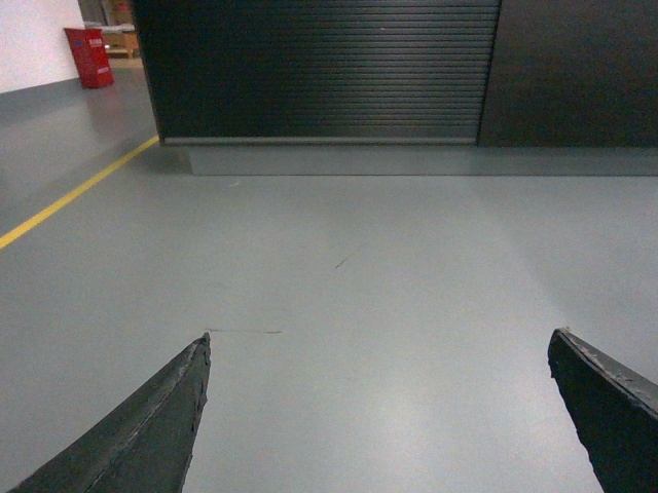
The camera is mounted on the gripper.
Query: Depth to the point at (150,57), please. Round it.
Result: about 155 centimetres
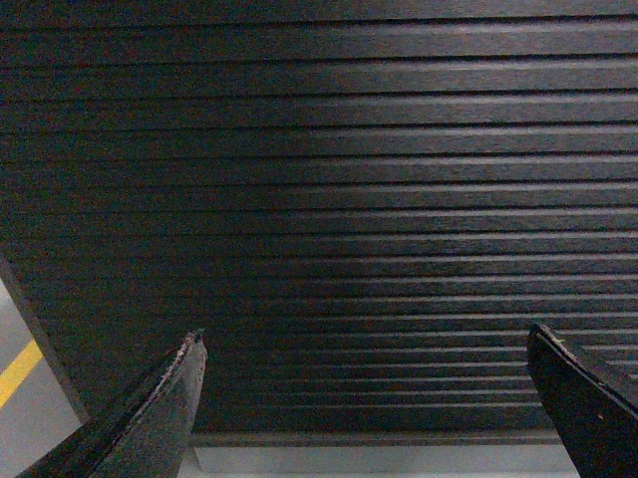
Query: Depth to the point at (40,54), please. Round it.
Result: about 27 centimetres
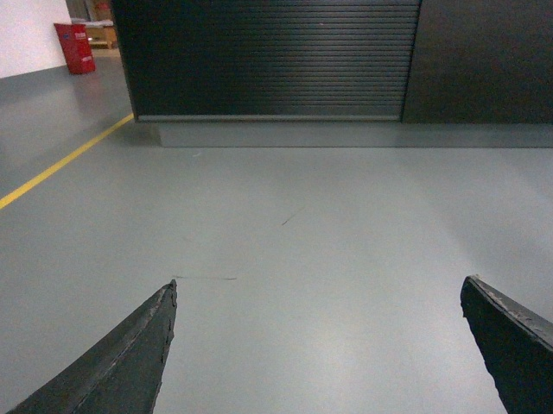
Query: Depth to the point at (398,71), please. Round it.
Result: about 155 centimetres
